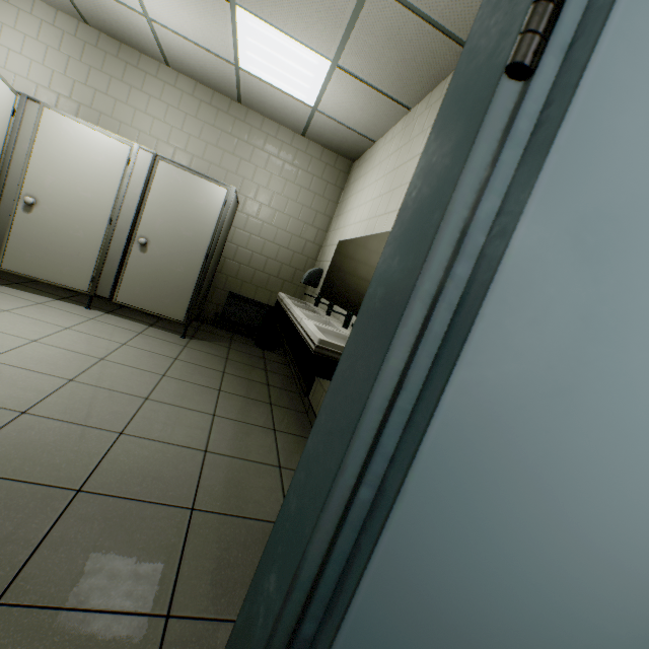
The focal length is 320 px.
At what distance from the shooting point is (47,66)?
4.23m

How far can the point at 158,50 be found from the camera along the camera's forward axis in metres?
4.15

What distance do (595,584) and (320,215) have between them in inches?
210

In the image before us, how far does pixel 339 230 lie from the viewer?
15.3 ft

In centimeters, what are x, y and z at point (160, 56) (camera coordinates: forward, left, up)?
(428, 216, 354)

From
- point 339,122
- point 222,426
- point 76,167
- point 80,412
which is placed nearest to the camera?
point 80,412

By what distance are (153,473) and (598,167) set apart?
6.81ft

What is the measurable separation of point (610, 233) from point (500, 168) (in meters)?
0.18

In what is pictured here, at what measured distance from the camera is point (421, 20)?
7.73 ft

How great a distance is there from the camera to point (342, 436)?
1.97ft

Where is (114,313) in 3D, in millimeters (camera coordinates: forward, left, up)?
(4023, 2609, 132)

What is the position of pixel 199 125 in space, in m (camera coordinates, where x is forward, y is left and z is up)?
(4.73, 1.83, 2.91)

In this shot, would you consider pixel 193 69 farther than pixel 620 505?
Yes

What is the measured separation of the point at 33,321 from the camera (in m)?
2.95

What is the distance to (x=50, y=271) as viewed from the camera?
3605 mm

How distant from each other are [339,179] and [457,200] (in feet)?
17.3

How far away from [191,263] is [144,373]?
1.67m

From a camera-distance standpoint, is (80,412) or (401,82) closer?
(80,412)

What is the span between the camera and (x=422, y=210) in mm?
598

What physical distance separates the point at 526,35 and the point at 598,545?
0.82 meters

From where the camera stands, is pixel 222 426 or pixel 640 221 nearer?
pixel 640 221

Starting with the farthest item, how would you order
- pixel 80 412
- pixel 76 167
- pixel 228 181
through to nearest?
1. pixel 228 181
2. pixel 76 167
3. pixel 80 412

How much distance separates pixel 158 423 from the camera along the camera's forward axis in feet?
7.13
